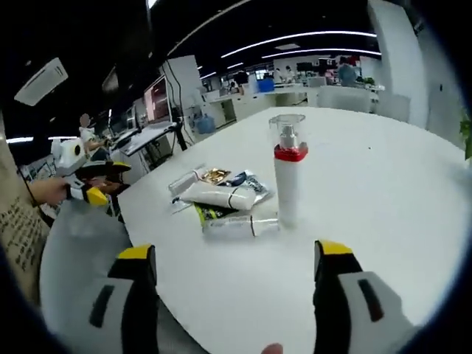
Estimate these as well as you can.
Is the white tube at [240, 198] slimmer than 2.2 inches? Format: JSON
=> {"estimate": true}
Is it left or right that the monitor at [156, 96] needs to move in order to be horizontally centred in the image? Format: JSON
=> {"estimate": "right"}
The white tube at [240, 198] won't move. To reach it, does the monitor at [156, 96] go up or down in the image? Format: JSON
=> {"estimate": "down"}
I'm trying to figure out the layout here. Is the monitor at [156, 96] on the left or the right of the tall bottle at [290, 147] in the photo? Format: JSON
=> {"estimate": "left"}
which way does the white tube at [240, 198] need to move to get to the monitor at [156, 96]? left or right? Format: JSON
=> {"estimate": "left"}
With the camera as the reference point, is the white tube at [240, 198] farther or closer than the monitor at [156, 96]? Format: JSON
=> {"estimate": "closer"}
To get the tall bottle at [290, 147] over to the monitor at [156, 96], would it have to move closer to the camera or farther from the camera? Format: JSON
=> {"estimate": "farther"}
